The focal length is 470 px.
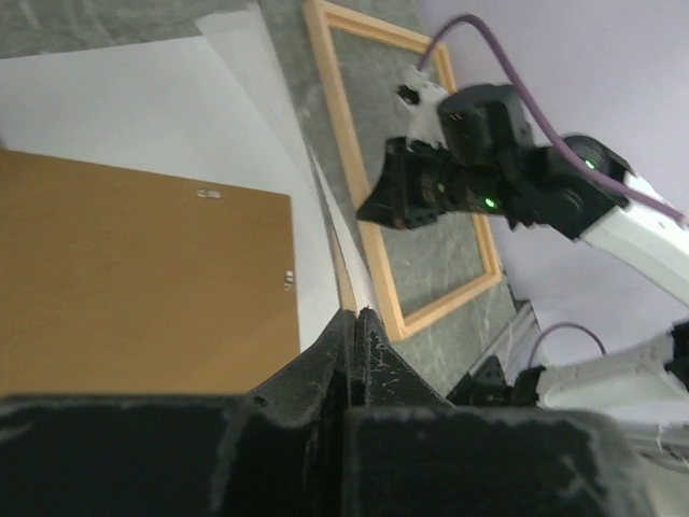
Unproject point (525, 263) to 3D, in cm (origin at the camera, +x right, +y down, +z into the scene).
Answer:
(36.4, 1.0, 90.7)

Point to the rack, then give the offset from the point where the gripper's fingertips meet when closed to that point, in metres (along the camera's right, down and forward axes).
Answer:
(388,283), offset (0.055, 0.016, 0.476)

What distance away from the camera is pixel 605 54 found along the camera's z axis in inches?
26.88

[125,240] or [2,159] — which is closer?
[2,159]

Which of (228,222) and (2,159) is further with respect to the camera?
(228,222)

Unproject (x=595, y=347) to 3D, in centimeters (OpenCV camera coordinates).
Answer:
(49.5, 17.5, 87.7)

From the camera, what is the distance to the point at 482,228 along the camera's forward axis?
0.84 m

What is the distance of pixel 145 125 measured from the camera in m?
0.45

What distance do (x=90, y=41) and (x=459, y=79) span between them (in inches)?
24.63

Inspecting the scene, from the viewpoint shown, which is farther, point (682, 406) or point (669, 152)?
point (682, 406)

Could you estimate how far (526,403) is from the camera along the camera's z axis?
629mm

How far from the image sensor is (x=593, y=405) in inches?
22.14

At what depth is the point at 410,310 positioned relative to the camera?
2.207ft

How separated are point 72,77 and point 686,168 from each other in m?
0.80

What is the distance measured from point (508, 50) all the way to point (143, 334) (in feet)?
2.35

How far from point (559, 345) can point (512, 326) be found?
14.2 centimetres

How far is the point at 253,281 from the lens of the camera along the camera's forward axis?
1.648 ft

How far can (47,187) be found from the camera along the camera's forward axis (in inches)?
15.35
